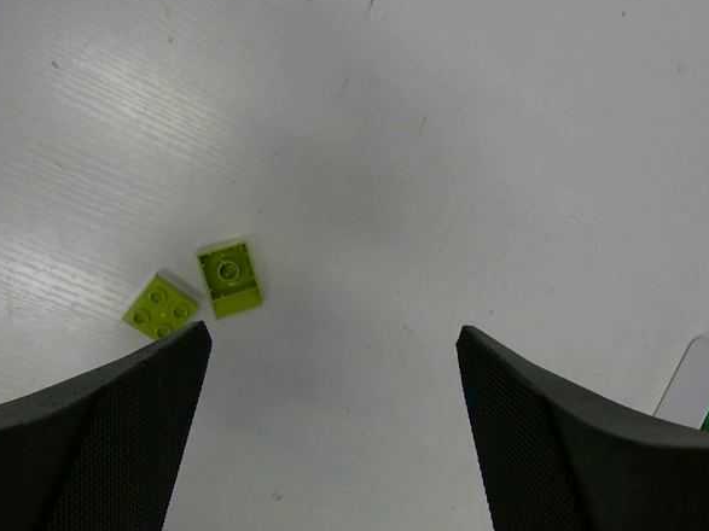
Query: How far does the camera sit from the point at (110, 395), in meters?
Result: It's roughly 0.089m from the lens.
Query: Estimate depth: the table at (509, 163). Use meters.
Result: Maybe 0.374m.
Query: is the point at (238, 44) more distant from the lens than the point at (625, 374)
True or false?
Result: false
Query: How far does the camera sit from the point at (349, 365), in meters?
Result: Depth: 0.354m.
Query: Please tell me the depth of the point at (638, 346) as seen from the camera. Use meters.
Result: It's roughly 0.458m from the lens.
